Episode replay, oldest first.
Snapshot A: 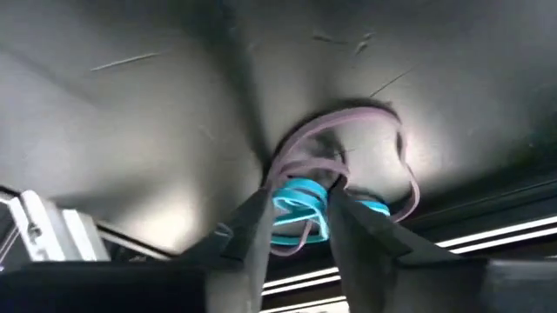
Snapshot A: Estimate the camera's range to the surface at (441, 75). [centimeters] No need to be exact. 9
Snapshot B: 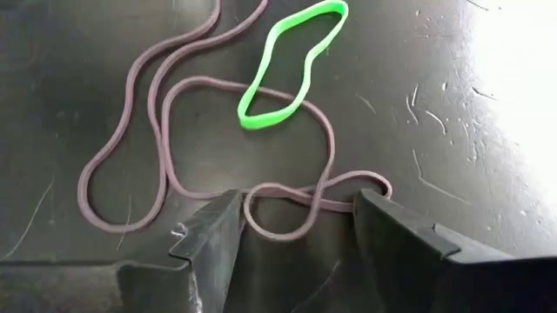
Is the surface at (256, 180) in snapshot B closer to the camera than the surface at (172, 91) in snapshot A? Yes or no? no
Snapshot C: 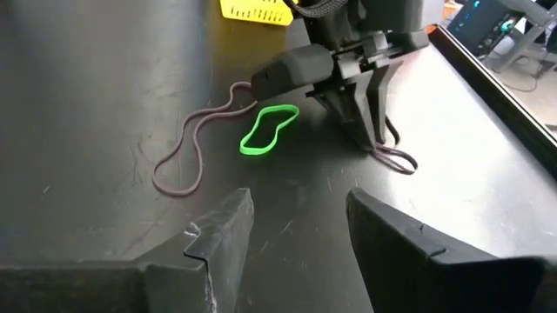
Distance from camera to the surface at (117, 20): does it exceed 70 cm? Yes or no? no
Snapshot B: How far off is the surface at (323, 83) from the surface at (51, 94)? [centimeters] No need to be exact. 12
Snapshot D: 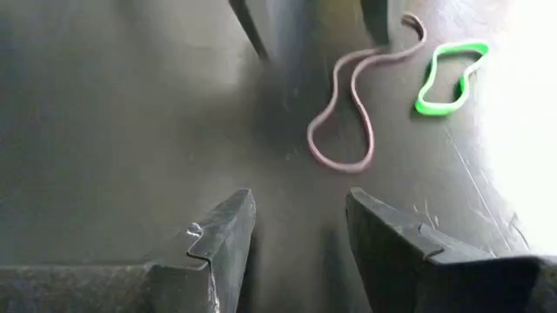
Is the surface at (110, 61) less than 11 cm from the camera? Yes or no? no
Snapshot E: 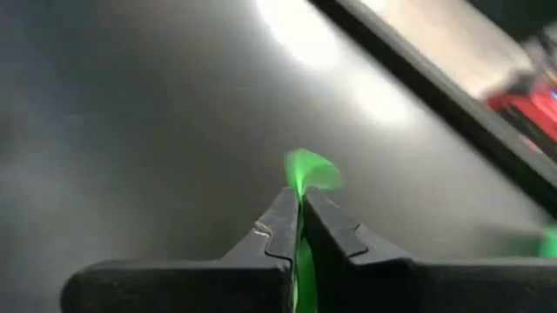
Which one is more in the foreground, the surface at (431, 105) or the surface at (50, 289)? surface at (50, 289)
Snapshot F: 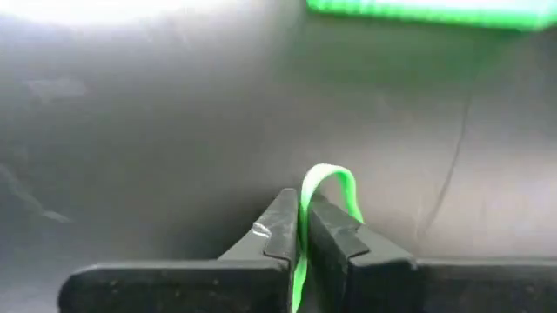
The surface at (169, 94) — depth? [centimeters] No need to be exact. 16
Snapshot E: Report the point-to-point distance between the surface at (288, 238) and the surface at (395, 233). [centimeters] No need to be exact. 19
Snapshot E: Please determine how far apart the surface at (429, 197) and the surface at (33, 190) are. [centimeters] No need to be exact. 30
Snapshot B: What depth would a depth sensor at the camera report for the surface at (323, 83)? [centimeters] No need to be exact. 13
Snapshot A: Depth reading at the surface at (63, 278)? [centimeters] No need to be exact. 3
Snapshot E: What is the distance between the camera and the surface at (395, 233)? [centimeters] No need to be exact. 23
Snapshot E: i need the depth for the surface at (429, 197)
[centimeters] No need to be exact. 25
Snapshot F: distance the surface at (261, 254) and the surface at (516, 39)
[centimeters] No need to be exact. 19
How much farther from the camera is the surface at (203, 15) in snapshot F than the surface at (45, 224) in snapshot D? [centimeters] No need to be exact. 4
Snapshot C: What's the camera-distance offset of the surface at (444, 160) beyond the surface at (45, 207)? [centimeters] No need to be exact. 13
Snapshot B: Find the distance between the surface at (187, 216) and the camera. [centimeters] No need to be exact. 11
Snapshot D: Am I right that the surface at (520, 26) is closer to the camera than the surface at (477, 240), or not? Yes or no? no
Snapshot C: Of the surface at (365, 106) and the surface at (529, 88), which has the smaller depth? surface at (365, 106)
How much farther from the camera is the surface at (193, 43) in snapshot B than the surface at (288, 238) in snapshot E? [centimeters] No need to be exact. 6
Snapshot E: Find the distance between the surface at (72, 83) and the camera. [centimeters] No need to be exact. 21
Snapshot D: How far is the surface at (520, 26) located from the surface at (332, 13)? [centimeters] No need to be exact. 14
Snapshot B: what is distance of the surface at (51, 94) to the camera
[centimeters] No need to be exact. 12
